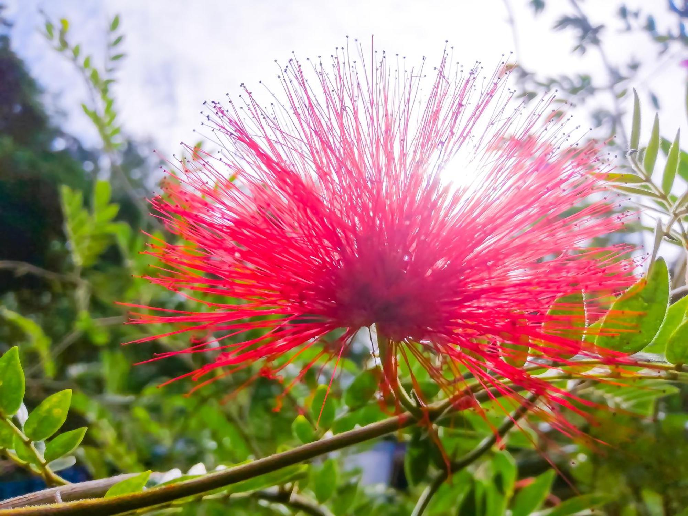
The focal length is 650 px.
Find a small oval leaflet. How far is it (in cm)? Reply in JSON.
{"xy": [637, 313], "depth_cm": 8.9}
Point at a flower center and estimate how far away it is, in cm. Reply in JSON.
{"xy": [385, 298], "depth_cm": 10.2}
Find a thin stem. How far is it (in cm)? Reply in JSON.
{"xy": [393, 373], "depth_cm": 9.9}
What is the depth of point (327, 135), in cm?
10.7
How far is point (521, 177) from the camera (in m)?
0.104
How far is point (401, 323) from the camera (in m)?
0.103
